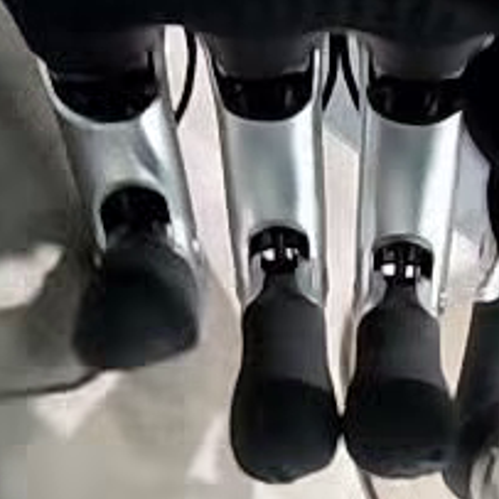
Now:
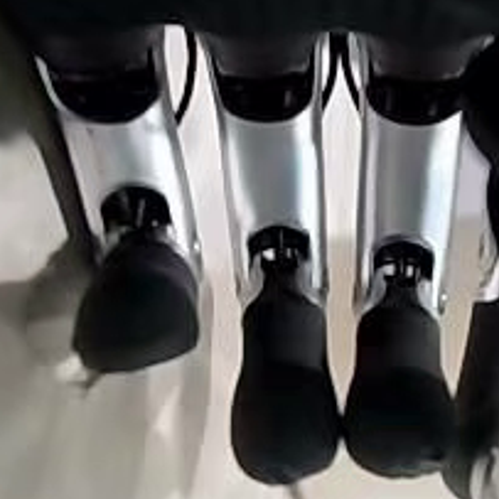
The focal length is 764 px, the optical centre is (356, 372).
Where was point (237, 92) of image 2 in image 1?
on the gripper
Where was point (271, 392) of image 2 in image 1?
on the gripper
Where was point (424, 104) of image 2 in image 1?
on the gripper
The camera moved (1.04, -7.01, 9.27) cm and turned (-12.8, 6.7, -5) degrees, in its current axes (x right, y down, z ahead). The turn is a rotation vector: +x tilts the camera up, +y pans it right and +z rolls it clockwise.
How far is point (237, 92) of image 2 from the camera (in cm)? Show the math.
Same point in image 1: it moves with the camera, so can't triangulate
Estimated depth ≈ 11.6 cm
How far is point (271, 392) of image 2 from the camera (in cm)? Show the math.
Same point in image 1: it moves with the camera, so can't triangulate
Estimated depth ≈ 12.4 cm
